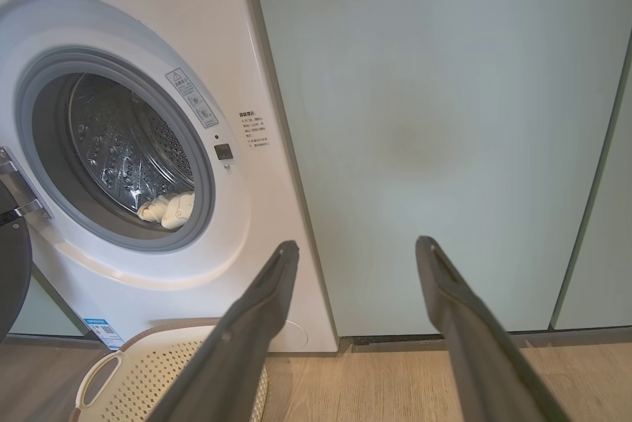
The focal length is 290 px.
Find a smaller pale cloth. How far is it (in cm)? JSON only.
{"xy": [175, 217], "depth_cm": 56.0}
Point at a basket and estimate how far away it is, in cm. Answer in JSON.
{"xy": [152, 358], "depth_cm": 58.8}
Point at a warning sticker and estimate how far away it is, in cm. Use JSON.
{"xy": [175, 77], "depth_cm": 36.7}
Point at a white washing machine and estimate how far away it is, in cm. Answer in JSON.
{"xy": [121, 54], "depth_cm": 35.6}
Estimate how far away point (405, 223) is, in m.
0.443
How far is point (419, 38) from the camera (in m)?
0.319
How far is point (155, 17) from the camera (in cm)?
31.7
